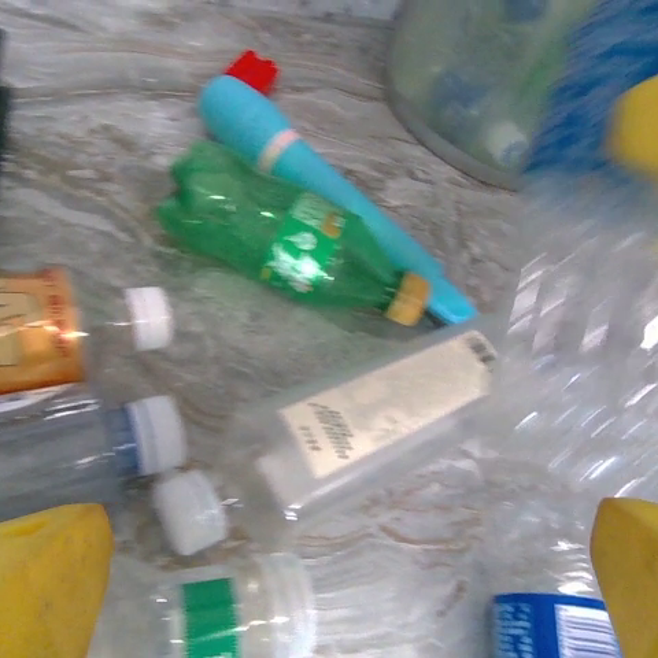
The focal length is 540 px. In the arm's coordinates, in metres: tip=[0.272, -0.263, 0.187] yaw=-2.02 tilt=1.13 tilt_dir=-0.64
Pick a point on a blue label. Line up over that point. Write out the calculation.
Blue label: pixel (533, 624)
Going straight down, the gripper lands at: (219, 628)
Offset right in the image ~ 0.134 m
Offset up in the image ~ 0.008 m
Image right, in the arm's axes = (cos(yaw), sin(yaw)) = (cos(-2.02), sin(-2.02)) = (-0.434, -0.901)
Image up, in the arm's axes = (-sin(yaw), cos(yaw)) = (0.901, -0.434)
Move = offset right * image right + offset up * image up = 0.134 * (-0.434, -0.901) + 0.008 * (0.901, -0.434) = (-0.051, -0.124) m
New position = tip + move = (0.272, -0.263) + (-0.051, -0.124) = (0.221, -0.387) m
Length of the move = sqrt((-0.051)**2 + (-0.124)**2) = 0.134 m
Already lined up (within 0.02 m)? 0.134 >= 0.02, so no
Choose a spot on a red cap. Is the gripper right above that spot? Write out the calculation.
Red cap: pixel (257, 71)
Going straight down, the gripper lands at: (219, 628)
Offset right in the image ~ -0.023 m, after correcting for the viewing angle (in raw pixels, the point is right of the landing spot)
Offset up in the image ~ 0.379 m
Image right, in the arm's axes = (cos(yaw), sin(yaw)) = (cos(-2.02), sin(-2.02)) = (-0.434, -0.901)
Image up, in the arm's axes = (-sin(yaw), cos(yaw)) = (0.901, -0.434)
Move = offset right * image right + offset up * image up = -0.023 * (-0.434, -0.901) + 0.379 * (0.901, -0.434) = (0.351, -0.144) m
New position = tip + move = (0.272, -0.263) + (0.351, -0.144) = (0.623, -0.407) m
Length of the move = sqrt(0.351**2 + (-0.144)**2) = 0.379 m
Lined up (within 0.02 m)? 0.379 >= 0.02, so no
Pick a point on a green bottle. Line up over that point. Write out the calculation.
Green bottle: pixel (232, 213)
Going straight down, the gripper lands at: (219, 628)
Offset right in the image ~ -0.022 m, after correcting for the viewing angle (in raw pixels, the point is right of the landing spot)
Offset up in the image ~ 0.190 m
Image right, in the arm's axes = (cos(yaw), sin(yaw)) = (cos(-2.02), sin(-2.02)) = (-0.434, -0.901)
Image up, in the arm's axes = (-sin(yaw), cos(yaw)) = (0.901, -0.434)
Move = offset right * image right + offset up * image up = -0.022 * (-0.434, -0.901) + 0.190 * (0.901, -0.434) = (0.181, -0.063) m
New position = tip + move = (0.272, -0.263) + (0.181, -0.063) = (0.453, -0.326) m
Length of the move = sqrt(0.181**2 + (-0.063)**2) = 0.192 m
Already lined up (within 0.02 m)? 0.192 >= 0.02, so no
